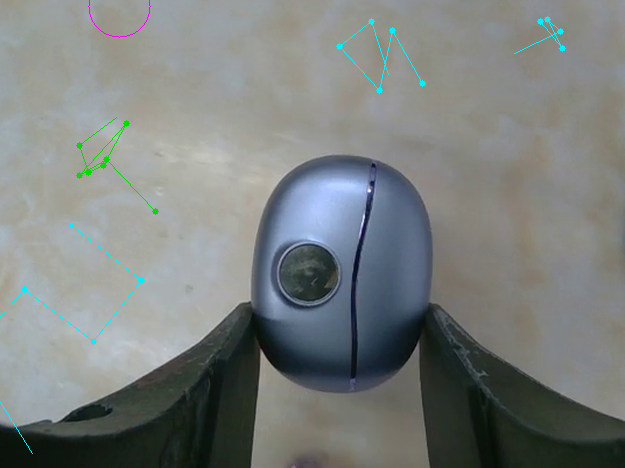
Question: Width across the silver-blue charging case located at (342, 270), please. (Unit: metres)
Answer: The physical width of the silver-blue charging case located at (342, 270) comes out to 0.046 metres.

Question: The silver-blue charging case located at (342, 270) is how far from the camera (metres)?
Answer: The silver-blue charging case located at (342, 270) has a depth from the camera of 0.123 metres.

